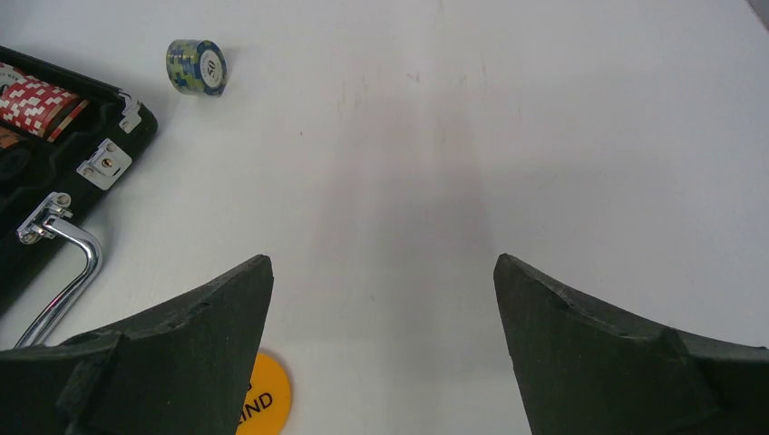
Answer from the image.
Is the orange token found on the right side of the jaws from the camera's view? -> no
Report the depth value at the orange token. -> About 19.3 centimeters from the camera.
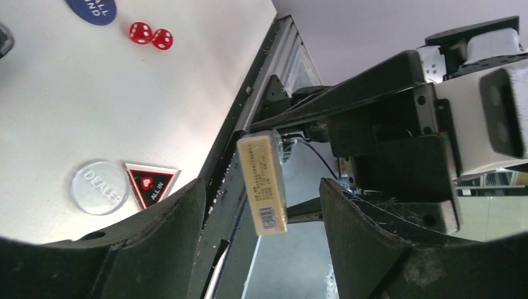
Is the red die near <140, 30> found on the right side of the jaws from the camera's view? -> no
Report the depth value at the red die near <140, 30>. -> About 28.7 centimeters from the camera.
